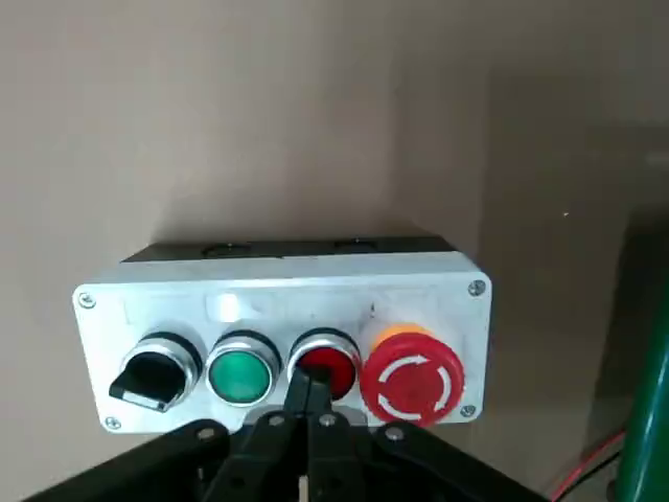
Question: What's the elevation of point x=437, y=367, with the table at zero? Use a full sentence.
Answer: Measured up from the table, point x=437, y=367 is at 3.4 inches.

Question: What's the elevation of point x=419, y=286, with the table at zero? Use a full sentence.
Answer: Measured up from the table, point x=419, y=286 is at 2.6 inches.

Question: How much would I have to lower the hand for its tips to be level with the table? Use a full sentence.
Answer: The tool tip's height over the table is 3.2 inches.

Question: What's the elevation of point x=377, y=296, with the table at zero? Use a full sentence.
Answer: Point x=377, y=296 is 2.6 inches above the table.

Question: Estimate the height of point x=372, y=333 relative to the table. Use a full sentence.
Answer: Relative to the table, the height of point x=372, y=333 is 2.7 inches.

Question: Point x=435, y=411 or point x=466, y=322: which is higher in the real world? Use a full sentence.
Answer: The one that's higher is point x=435, y=411.

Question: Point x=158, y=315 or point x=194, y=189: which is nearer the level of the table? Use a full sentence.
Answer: Of point x=158, y=315 and point x=194, y=189, point x=194, y=189 is lower.

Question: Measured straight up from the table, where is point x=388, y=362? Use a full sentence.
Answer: Relative to the table, the height of point x=388, y=362 is 3.4 inches.

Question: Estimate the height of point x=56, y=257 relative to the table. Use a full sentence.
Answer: Relative to the table, the height of point x=56, y=257 is 0.0 inches.

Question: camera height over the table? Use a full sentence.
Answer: The camera is 8.6 inches above the table.

